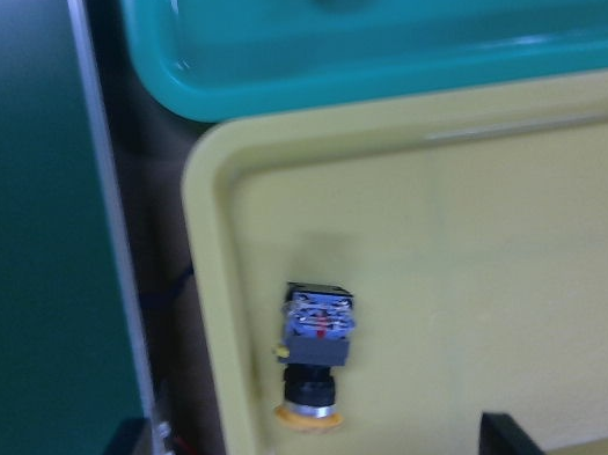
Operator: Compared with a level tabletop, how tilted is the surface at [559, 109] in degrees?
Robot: 69 deg
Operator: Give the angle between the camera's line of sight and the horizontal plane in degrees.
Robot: 79 deg
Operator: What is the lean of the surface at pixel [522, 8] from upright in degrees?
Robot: 90 deg
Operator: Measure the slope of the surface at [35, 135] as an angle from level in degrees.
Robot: 0 deg
